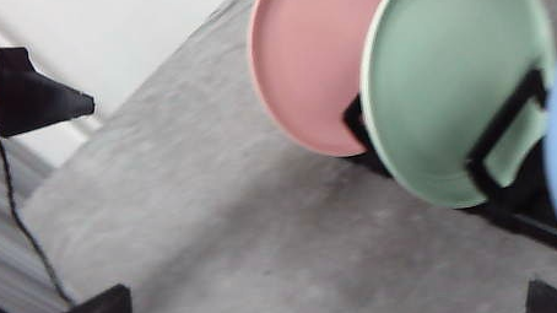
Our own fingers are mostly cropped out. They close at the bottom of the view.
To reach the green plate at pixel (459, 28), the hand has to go right.
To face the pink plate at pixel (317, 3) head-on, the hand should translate 1.1 centimeters to the left and 2.8 centimeters up.
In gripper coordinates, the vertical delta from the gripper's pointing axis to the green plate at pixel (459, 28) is 1.6 centimeters up.
